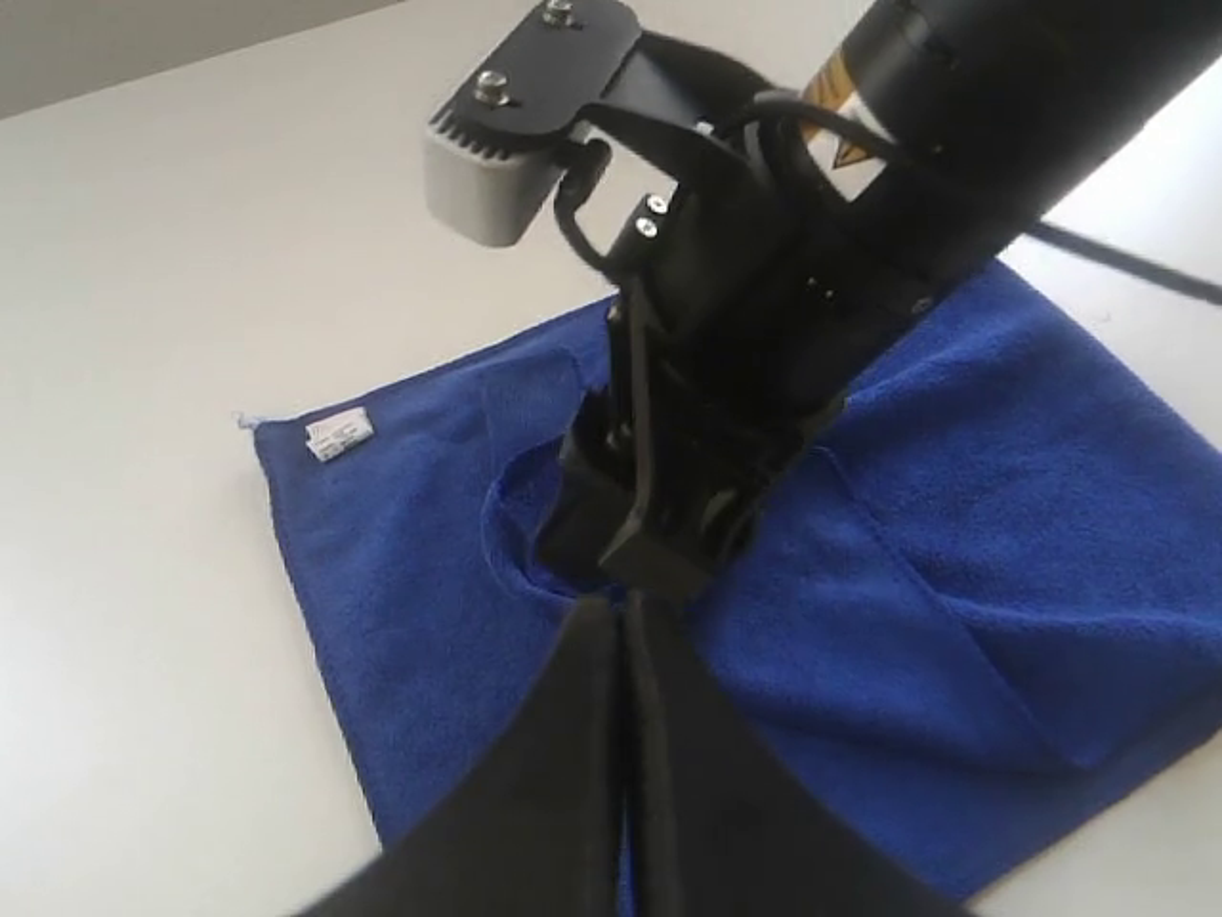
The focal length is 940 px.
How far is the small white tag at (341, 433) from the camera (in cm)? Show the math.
True size ≈ 2.9 cm
Opposite edges: (306, 446), (371, 423)
Size in pixels = sqrt((371 - 306)^2 + (446 - 423)^2) = 69 px
Distance = focal length * true size / size in pixels = 940 * 2.9 / 69 = 39.5 cm
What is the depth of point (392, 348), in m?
0.452
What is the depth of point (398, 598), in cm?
36.5
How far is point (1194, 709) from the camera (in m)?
0.323
